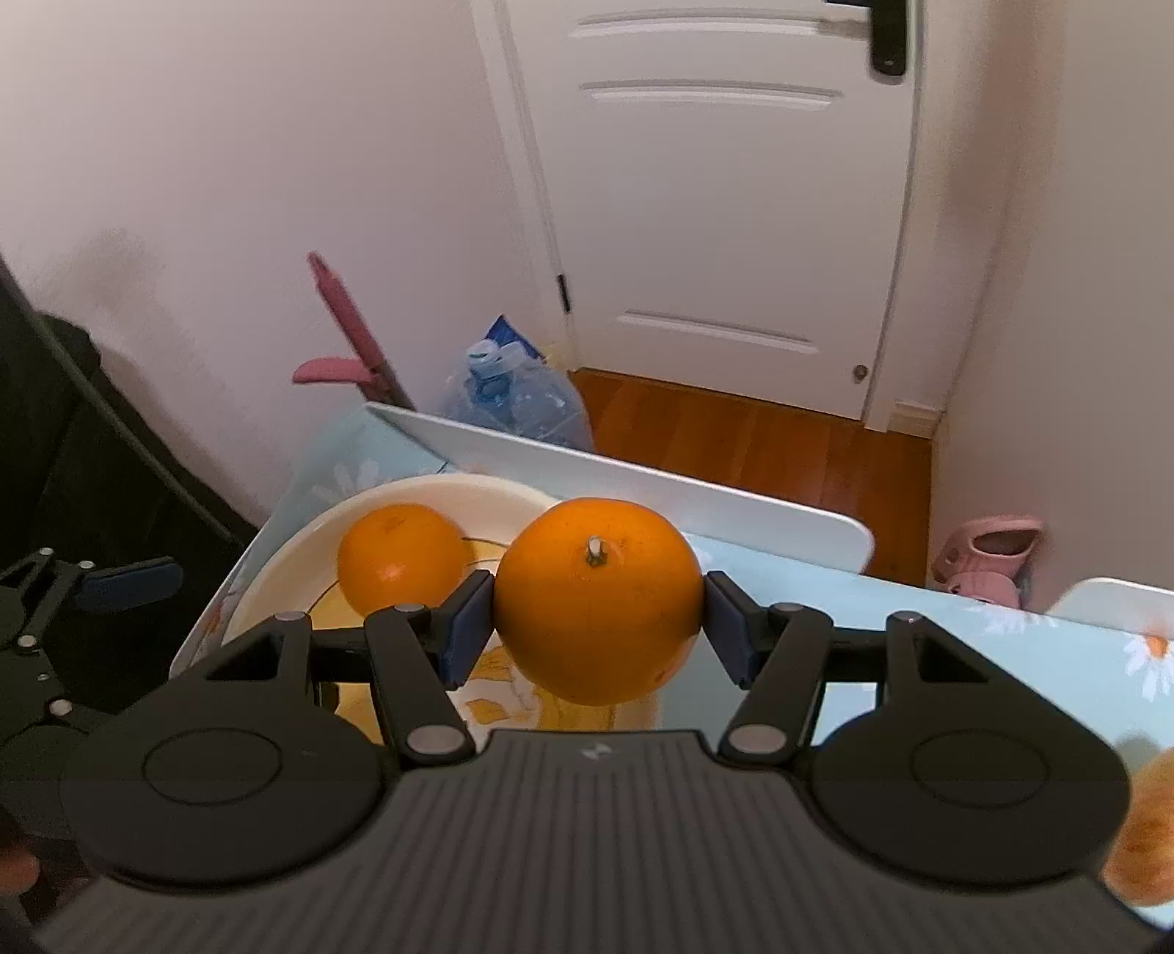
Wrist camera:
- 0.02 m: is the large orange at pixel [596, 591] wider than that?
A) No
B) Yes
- B
